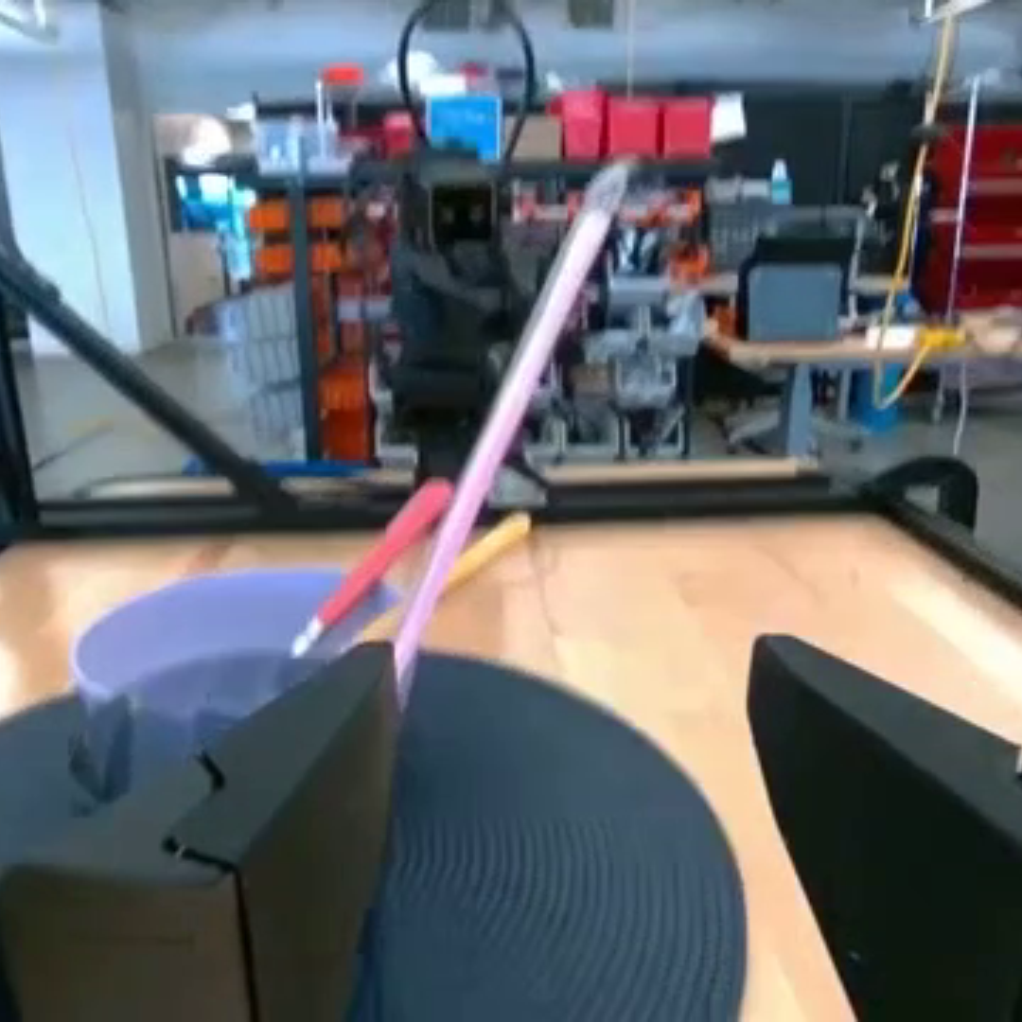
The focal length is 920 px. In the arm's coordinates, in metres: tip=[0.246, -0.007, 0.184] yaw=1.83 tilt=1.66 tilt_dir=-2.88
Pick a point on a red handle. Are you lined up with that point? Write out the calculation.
Red handle: at (347, 594)
Going straight down, the gripper lands: below the picture
Offset right in the picture ≈ -0.078 m
Offset up in the picture ≈ 0.311 m
Picture right, in the arm's axes = (cos(yaw), sin(yaw)) = (cos(1.83), sin(1.83)) = (-0.256, 0.967)
Picture up, in the arm's axes = (-sin(yaw), cos(yaw)) = (-0.967, -0.256)
Move = offset right · picture right + offset up · picture up = -0.078 · (-0.256, 0.967) + 0.311 · (-0.967, -0.256) = (-0.281, -0.155) m
New position = tip + move = (0.246, -0.007) + (-0.281, -0.155) = (-0.035, -0.162) m
Length of the move = √((-0.281)² + (-0.155)²) = 0.321 m
Lined up (within 0.02 m)? 0.321 ≥ 0.02, so no
